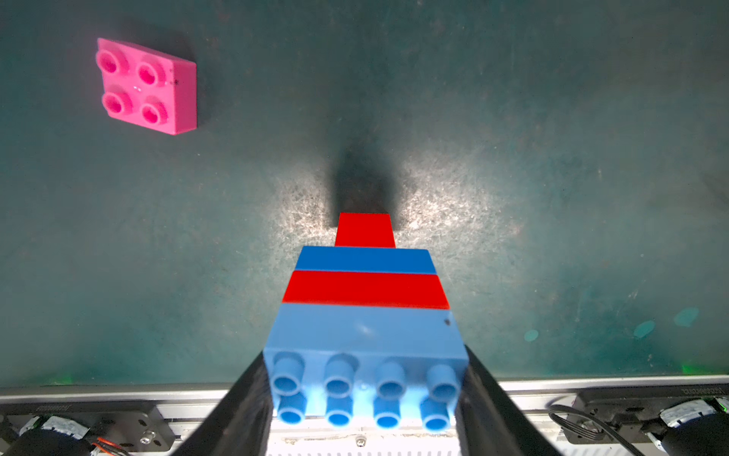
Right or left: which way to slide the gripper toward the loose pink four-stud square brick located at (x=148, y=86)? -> left
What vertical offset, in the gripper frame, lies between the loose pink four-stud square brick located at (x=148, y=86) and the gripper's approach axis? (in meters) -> up 0.087 meters
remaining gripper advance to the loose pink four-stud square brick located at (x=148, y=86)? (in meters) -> 0.067 meters
